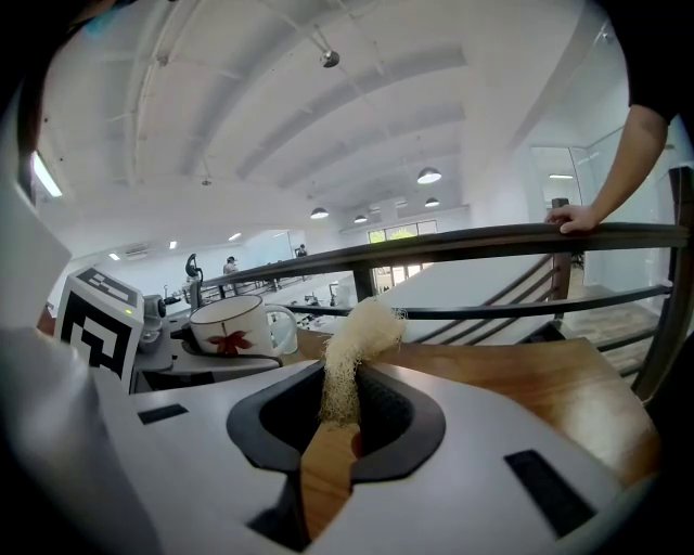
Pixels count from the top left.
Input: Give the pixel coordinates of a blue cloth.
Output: I don't see any blue cloth in this image.
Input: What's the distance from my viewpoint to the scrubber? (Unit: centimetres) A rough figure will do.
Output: 9 cm
